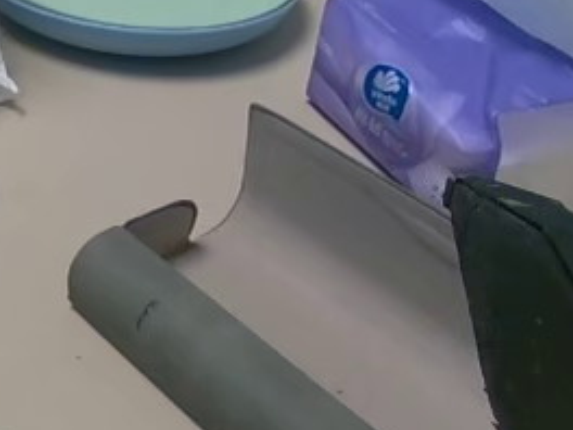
Prompt: What is the distance between the camera and the spot at x=250, y=324?
(1) 11.6 inches
(2) 17.2 inches
(3) 7.8 inches
(4) 25.6 inches
Response: (1) 11.6 inches

Prompt: Which of the spot at x=307, y=33 or the spot at x=66, y=120 is the shorter distance from the camera?
(1) the spot at x=307, y=33
(2) the spot at x=66, y=120
Response: (2) the spot at x=66, y=120

Prompt: how far away is the spot at x=218, y=150 from the camera in this shot
(1) 25.7 inches
(2) 14.7 inches
Response: (2) 14.7 inches

Prompt: Calculate the distance from the spot at x=417, y=118 to the spot at x=433, y=48.
(1) 0.9 inches
(2) 2.2 inches
(3) 1.4 inches
(4) 3.5 inches
Response: (3) 1.4 inches

Prompt: What is the distance between the camera and the spot at x=417, y=118?
(1) 32.7 inches
(2) 50.4 inches
(3) 21.2 inches
(4) 13.8 inches
Response: (4) 13.8 inches

Prompt: Does the spot at x=330, y=166 sit beyond the 20 inches mark from the camera?
(1) Yes
(2) No
Response: (2) No

Prompt: what depth is the spot at x=433, y=48 at
(1) 14.4 inches
(2) 8.4 inches
(3) 24.6 inches
Response: (1) 14.4 inches

